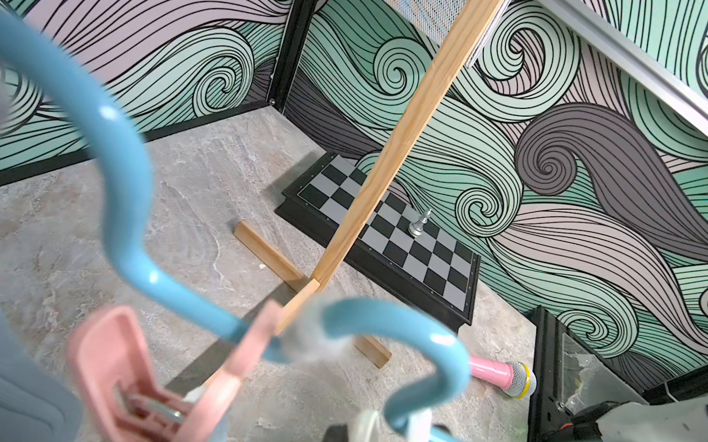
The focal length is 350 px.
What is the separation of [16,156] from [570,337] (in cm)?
94.7

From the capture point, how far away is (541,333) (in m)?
0.661

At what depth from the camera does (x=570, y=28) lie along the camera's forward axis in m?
0.513

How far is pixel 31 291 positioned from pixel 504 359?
63.2 cm

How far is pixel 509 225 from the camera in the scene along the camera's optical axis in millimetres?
698

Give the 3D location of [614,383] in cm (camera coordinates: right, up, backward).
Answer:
(53.5, -31.2, -64.2)

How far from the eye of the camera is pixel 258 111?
74.3 centimetres

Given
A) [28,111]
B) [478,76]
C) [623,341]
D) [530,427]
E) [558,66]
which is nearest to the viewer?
[28,111]

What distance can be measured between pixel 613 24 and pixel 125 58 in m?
0.693

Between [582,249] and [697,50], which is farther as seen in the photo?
[582,249]

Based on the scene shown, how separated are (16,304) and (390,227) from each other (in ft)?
1.528

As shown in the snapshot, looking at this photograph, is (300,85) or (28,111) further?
(300,85)

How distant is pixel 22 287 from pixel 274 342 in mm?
413

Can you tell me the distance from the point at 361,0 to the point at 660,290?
0.765 meters

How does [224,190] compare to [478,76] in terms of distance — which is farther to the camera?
[478,76]

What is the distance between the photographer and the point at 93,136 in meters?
0.071

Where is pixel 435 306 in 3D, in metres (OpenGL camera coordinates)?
(0.134, -0.132, -0.548)

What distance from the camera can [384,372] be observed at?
0.460 meters

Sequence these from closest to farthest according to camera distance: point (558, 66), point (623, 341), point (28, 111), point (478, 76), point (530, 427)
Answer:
1. point (28, 111)
2. point (530, 427)
3. point (558, 66)
4. point (478, 76)
5. point (623, 341)

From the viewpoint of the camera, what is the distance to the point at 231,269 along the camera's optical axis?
1.556 feet

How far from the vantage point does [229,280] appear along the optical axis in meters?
0.461

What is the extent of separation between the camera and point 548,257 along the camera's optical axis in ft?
2.245

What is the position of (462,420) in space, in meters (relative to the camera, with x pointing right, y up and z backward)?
(0.153, -0.263, -0.457)
